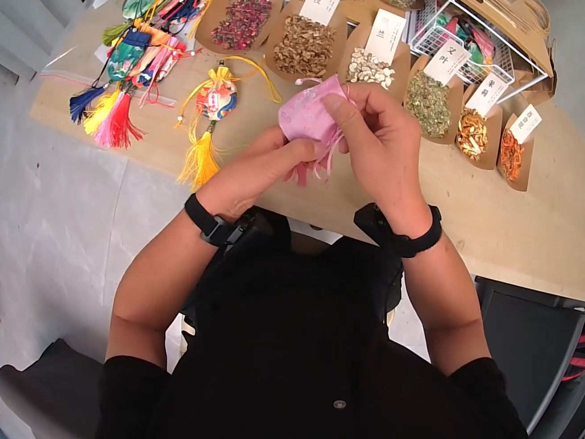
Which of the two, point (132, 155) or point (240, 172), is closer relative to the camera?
point (240, 172)

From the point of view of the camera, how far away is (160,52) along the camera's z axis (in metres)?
0.339

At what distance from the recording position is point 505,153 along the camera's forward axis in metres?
0.450

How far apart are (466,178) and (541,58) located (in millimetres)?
288

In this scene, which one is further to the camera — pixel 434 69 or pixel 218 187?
pixel 434 69

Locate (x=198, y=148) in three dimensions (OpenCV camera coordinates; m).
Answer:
(-0.141, -0.102, 0.380)

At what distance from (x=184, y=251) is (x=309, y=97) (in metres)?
0.216

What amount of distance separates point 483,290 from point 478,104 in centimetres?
106.1

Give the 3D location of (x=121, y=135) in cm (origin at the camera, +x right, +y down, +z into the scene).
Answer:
(-27.9, -12.6, 36.4)

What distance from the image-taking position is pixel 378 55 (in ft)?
1.346

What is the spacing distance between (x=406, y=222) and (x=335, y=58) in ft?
0.977

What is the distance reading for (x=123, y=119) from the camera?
359 millimetres

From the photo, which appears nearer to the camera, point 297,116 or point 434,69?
point 297,116

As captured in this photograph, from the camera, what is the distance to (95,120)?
0.349 meters

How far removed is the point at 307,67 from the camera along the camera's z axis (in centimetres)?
39.1

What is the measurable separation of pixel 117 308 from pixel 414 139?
0.399 meters

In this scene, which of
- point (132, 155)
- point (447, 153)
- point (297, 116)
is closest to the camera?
point (297, 116)

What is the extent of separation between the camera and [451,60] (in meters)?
0.377

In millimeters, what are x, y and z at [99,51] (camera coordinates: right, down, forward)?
(-371, -295, 341)

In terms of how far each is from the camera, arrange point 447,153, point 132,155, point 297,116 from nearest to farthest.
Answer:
point 297,116
point 132,155
point 447,153

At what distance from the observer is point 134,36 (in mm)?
319

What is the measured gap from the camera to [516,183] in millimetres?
450

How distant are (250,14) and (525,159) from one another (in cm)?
66.7
